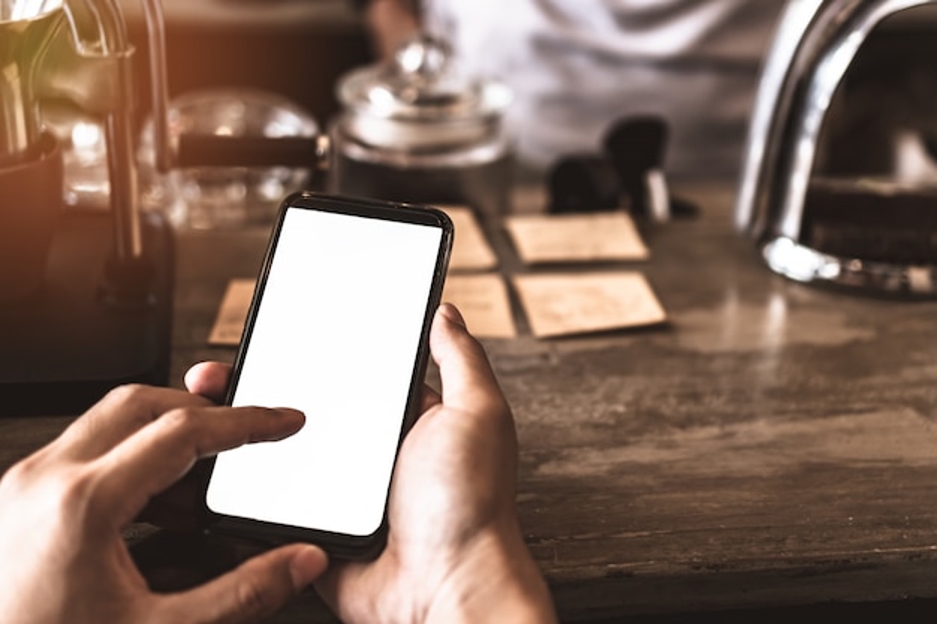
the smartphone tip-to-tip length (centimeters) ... 16
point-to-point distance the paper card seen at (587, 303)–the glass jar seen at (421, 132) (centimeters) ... 17
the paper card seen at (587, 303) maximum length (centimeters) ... 8
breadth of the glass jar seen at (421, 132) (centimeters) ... 11
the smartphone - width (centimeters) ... 9
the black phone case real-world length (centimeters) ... 16
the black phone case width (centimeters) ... 8
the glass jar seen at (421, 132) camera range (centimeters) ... 108
